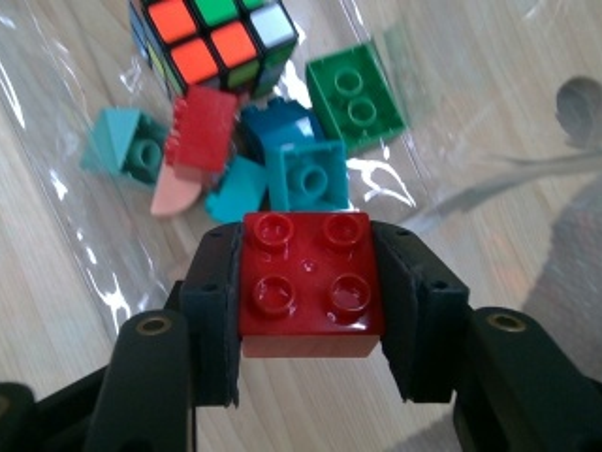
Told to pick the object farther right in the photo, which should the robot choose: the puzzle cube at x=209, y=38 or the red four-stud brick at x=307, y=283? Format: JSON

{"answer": "the red four-stud brick"}

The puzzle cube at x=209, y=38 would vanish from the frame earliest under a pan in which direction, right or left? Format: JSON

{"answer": "right"}

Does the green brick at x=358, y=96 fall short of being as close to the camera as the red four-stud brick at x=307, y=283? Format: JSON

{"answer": "yes"}

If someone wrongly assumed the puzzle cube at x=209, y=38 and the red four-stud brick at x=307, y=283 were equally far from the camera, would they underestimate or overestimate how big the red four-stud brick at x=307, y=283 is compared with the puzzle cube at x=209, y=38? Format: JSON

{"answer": "overestimate"}

